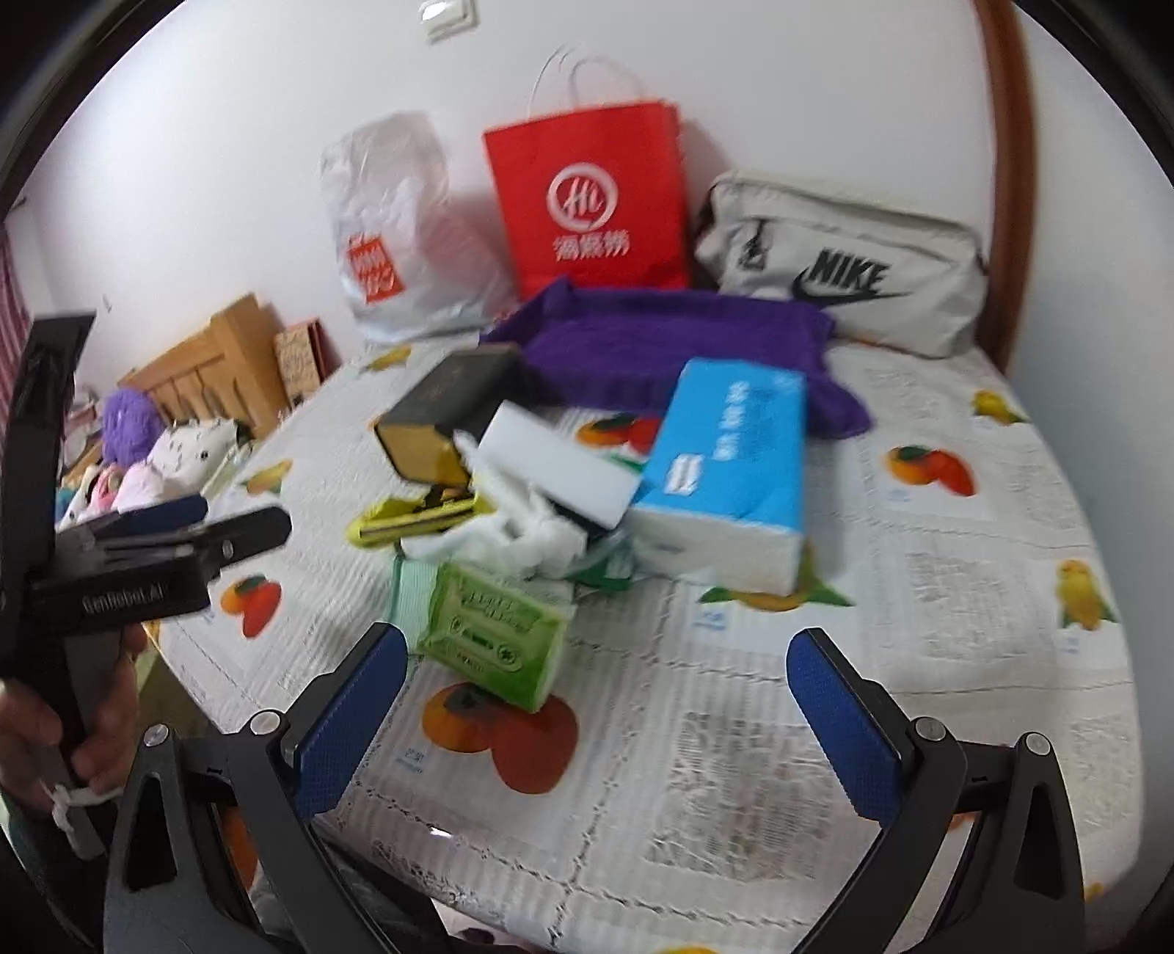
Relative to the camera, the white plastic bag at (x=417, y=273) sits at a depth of 488 millimeters.
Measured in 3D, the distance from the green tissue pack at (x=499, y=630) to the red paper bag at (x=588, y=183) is 500 millimeters.
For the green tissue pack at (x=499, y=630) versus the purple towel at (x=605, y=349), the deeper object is the purple towel.
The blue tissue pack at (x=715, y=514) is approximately 83 millimeters in width.
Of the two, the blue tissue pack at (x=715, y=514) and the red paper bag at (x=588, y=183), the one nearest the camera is the blue tissue pack.
